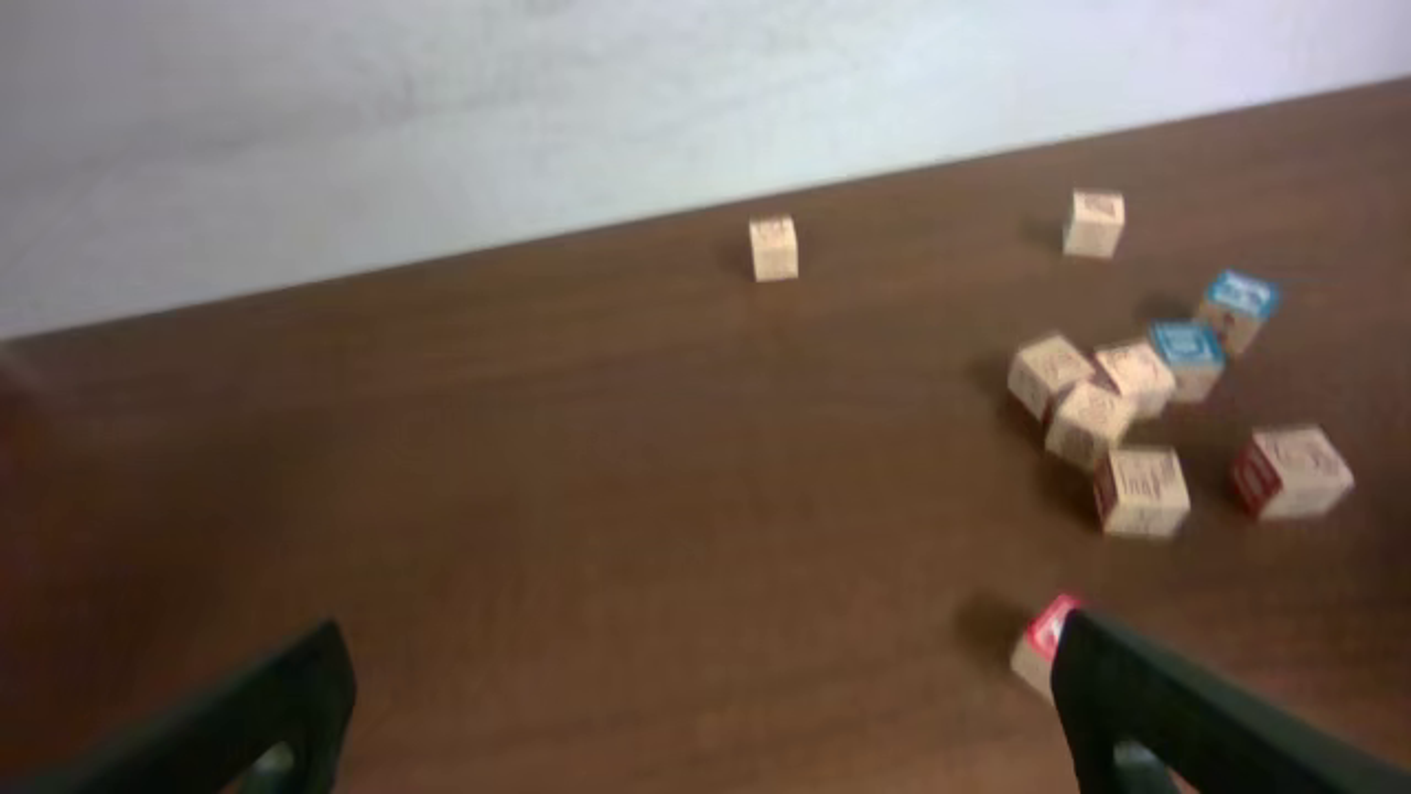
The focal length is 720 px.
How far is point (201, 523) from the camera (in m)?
0.426
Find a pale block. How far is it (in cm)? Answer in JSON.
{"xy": [1099, 208], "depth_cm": 46.6}
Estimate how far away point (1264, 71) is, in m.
0.557
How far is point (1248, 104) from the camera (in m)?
0.574
